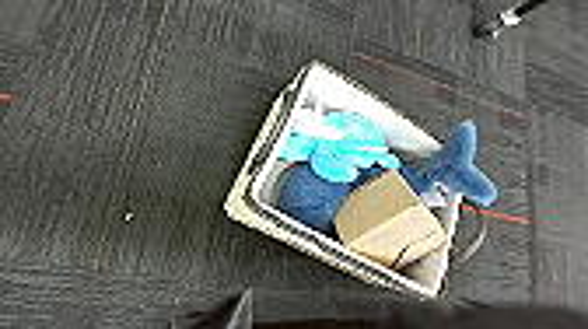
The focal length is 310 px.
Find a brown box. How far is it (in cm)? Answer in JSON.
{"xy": [390, 229], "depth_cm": 49.6}
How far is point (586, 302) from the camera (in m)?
0.930
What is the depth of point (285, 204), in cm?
54.9
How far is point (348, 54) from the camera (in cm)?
77.3
